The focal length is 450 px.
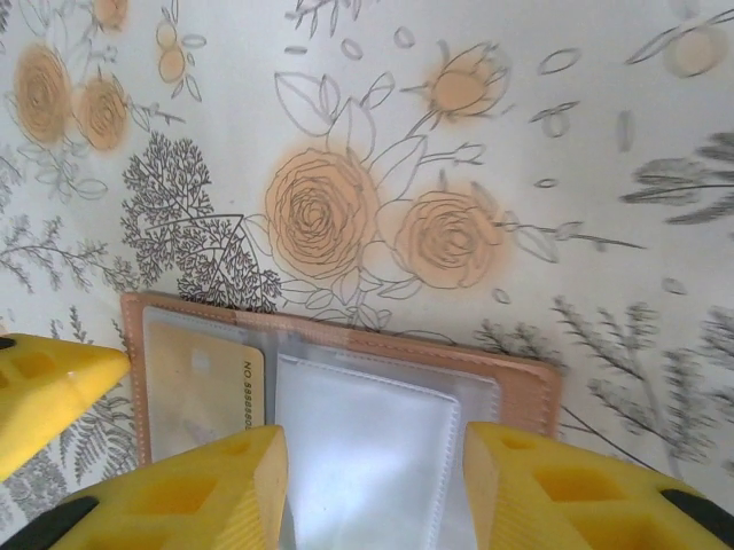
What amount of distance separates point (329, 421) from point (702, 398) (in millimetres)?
96

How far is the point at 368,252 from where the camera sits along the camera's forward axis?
131 mm

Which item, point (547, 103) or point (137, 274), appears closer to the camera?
point (547, 103)

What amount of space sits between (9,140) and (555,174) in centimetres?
23.6

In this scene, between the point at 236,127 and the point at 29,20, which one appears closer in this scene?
the point at 236,127

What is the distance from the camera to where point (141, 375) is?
0.596 ft

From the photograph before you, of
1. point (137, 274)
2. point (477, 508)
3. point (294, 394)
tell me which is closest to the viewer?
point (477, 508)

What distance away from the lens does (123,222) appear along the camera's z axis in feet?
0.583

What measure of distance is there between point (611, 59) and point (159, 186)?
14.9cm

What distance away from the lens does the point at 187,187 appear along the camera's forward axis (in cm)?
15.9

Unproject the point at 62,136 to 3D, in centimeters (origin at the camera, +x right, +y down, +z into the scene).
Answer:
(-13.0, -5.8, 18.7)

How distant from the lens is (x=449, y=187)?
11.7 centimetres

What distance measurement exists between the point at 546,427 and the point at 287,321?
8.3 centimetres

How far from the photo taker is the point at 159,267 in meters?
0.172

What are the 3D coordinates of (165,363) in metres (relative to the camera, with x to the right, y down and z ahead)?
(-0.079, 0.034, 0.171)

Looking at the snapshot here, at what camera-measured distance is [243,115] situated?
144mm

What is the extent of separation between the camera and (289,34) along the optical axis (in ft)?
0.432
